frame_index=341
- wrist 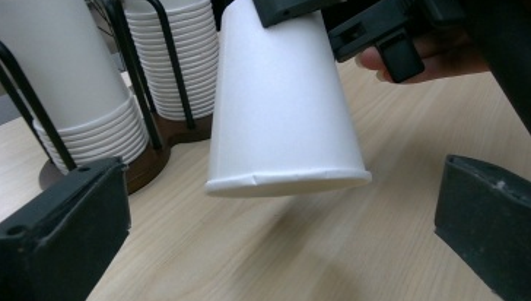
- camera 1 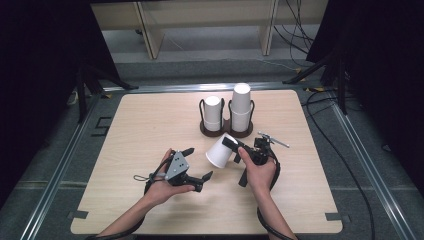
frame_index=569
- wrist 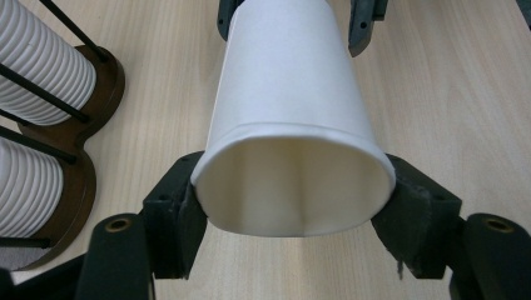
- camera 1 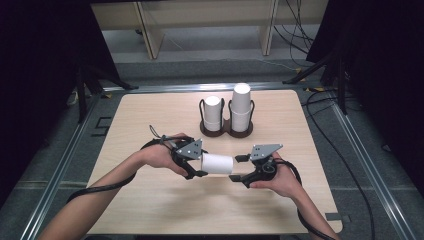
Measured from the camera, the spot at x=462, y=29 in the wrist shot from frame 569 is 211 millimeters away.
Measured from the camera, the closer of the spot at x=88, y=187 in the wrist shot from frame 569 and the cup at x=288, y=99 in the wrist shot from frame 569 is the cup at x=288, y=99 in the wrist shot from frame 569.
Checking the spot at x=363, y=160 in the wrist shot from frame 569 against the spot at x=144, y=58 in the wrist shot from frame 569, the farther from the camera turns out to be the spot at x=144, y=58 in the wrist shot from frame 569.
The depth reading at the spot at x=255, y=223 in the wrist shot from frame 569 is 87 millimeters.
